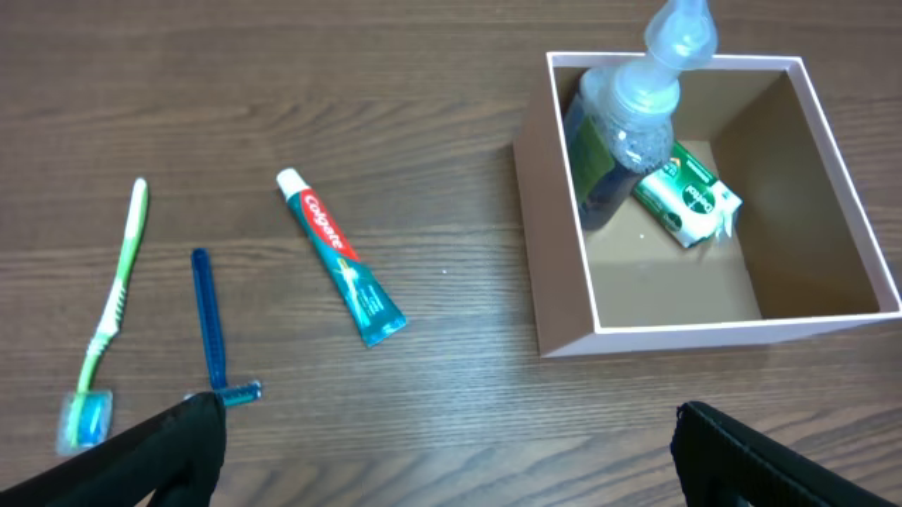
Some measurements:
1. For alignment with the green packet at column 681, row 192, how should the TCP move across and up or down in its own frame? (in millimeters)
right by 177; down by 39
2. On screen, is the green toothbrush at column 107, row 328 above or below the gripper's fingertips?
above
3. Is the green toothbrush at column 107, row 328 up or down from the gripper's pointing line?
down
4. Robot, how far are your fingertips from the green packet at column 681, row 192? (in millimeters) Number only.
322
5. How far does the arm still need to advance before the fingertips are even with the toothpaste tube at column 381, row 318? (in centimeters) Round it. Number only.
20
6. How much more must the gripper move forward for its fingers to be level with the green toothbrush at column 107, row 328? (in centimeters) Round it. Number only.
18
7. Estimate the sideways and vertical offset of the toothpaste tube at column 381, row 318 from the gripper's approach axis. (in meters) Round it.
left by 0.05; down by 0.11
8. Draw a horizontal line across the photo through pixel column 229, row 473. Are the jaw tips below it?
no
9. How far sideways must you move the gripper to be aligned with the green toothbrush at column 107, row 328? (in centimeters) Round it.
left by 23
